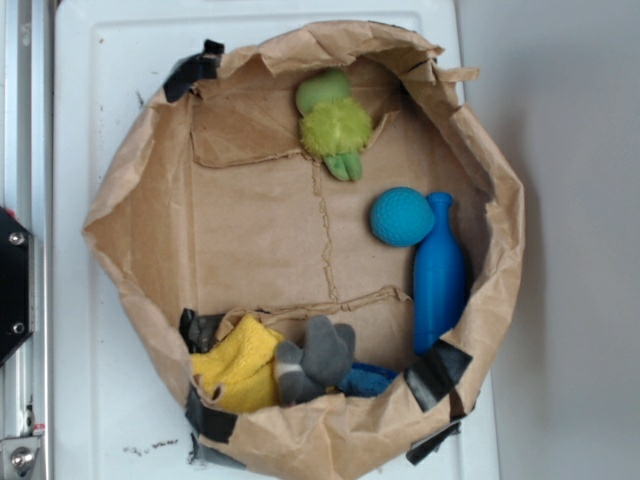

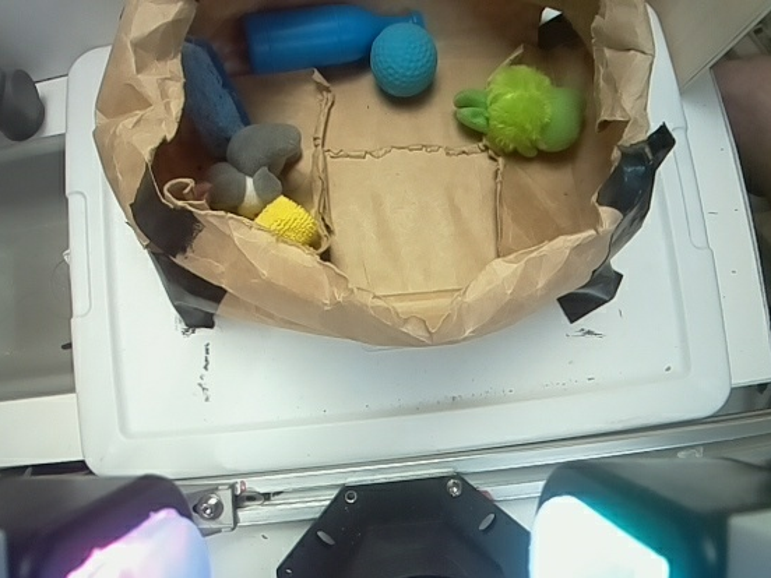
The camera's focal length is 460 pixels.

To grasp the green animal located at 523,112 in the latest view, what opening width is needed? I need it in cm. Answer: approximately 6.5 cm
